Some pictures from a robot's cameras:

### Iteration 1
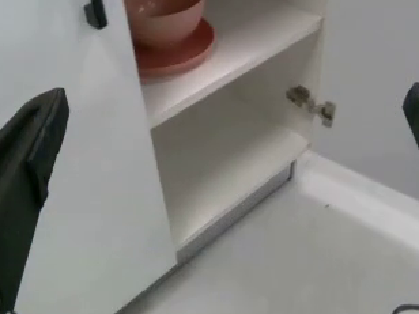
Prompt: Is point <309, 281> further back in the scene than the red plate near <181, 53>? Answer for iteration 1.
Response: yes


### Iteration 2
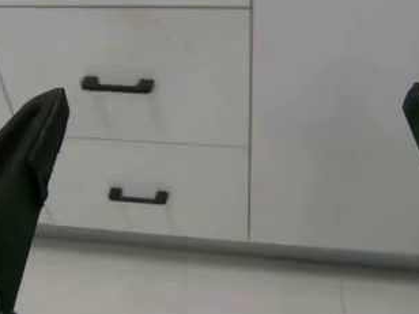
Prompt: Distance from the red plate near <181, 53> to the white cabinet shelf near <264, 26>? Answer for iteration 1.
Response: around 0.16 m

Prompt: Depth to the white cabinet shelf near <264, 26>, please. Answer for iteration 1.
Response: around 0.74 m

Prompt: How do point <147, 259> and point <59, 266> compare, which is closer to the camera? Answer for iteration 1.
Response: point <59, 266>

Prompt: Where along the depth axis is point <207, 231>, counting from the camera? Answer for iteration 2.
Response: around 0.80 m

